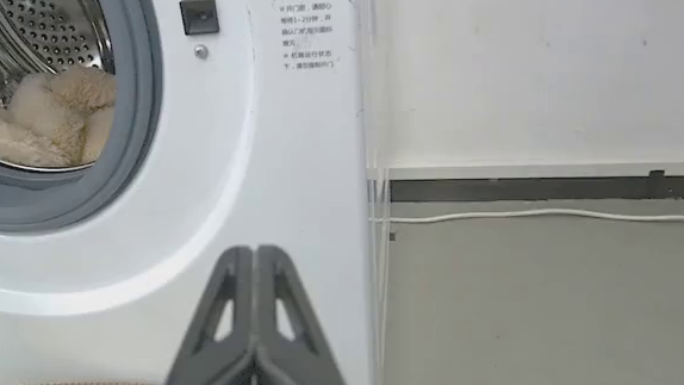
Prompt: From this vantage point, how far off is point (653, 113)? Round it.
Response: 0.91 m

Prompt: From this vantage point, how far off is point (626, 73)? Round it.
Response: 0.88 m

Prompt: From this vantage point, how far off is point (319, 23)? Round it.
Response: 0.34 m

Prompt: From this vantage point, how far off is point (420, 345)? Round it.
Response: 0.76 m

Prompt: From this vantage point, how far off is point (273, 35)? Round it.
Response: 0.34 m

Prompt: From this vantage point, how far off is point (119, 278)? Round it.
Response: 0.48 m

